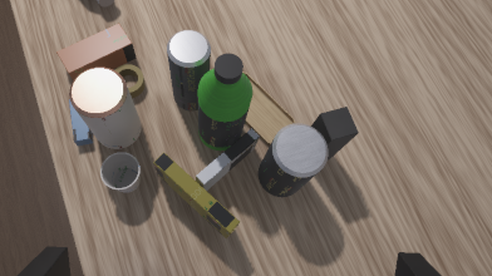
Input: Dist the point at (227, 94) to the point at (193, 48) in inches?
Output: 3.3 inches
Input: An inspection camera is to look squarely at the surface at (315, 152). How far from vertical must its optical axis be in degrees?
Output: 0°
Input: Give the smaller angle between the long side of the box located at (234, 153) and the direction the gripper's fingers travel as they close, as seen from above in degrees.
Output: 44°
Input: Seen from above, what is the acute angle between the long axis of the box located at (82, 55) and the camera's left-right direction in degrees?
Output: 34°
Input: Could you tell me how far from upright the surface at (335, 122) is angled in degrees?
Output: 90°
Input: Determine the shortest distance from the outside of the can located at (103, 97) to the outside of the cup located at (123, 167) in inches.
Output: 0.8 inches
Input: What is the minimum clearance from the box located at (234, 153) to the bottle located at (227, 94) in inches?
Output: 0.3 inches
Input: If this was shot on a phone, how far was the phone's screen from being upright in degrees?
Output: 69°
